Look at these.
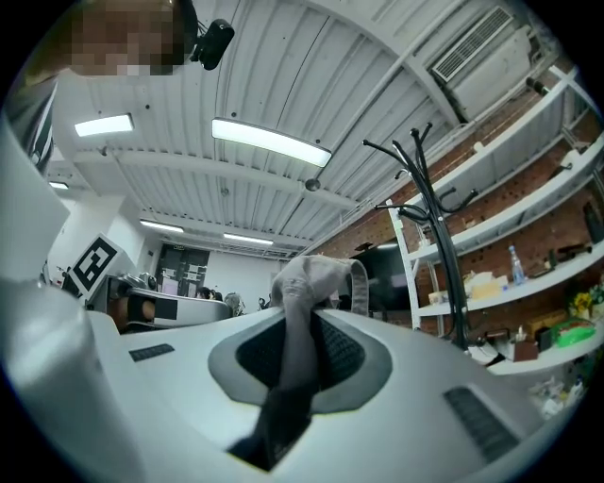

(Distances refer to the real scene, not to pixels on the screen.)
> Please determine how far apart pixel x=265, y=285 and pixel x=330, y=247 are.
Approximately 2.68 m.
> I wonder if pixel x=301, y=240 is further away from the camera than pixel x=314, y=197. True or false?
True.
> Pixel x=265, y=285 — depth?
Approximately 4.49 m.
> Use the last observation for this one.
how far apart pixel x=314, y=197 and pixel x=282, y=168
Approximately 0.68 m.
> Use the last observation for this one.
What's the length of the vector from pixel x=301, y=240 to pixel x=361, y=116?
Approximately 3.20 m.
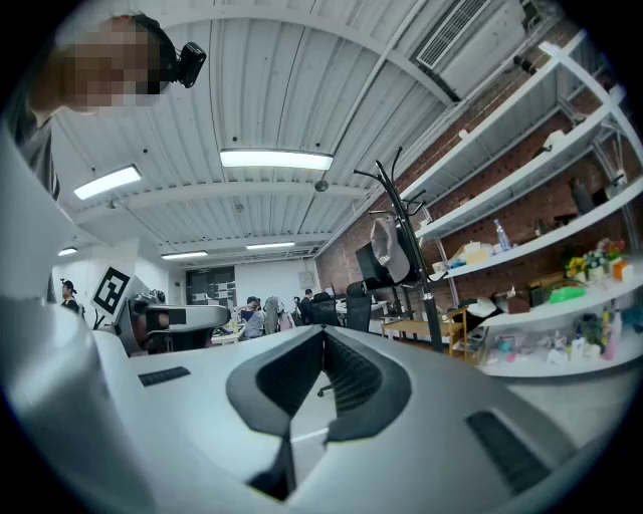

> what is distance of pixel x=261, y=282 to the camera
Approximately 4.77 m.
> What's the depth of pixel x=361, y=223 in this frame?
Approximately 3.01 m.
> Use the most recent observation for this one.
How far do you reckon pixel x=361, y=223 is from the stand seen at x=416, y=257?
Approximately 2.51 m.
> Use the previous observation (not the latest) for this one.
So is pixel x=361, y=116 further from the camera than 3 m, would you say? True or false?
False.
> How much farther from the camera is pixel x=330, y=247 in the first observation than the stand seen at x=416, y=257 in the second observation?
2.46 m.
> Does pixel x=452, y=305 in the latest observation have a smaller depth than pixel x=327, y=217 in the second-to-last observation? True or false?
True.
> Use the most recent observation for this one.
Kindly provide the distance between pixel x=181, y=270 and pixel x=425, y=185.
Approximately 6.31 m.
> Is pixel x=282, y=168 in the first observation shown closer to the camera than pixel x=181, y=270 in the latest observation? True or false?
True.
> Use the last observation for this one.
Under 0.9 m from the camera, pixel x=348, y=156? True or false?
False.
